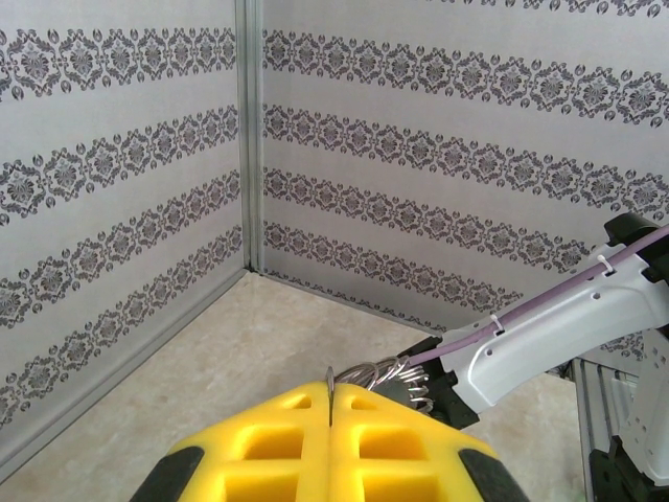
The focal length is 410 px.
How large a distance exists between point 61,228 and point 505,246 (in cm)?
72.7

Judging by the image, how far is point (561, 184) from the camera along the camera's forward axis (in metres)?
0.677

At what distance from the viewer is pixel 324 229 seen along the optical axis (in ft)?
3.018

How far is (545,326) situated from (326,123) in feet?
1.951

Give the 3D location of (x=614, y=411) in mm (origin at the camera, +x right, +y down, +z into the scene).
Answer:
(488, 267, 691)

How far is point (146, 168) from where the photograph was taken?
667 mm

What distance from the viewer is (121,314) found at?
0.701 metres

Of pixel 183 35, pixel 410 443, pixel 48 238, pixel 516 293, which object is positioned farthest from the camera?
pixel 516 293

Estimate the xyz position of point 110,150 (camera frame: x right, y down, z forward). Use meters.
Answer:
(-0.317, -0.152, 0.597)

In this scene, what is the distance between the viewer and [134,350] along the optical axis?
0.740 m

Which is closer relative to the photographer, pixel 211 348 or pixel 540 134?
pixel 540 134

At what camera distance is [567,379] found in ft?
2.531

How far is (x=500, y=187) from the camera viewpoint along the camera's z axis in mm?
721

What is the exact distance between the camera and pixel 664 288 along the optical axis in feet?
0.979

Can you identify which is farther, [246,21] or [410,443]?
[246,21]

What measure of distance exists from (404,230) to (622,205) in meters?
0.370

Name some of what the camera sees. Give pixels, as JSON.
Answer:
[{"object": "keyring", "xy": [392, 382]}]

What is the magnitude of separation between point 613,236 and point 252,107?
0.692 meters
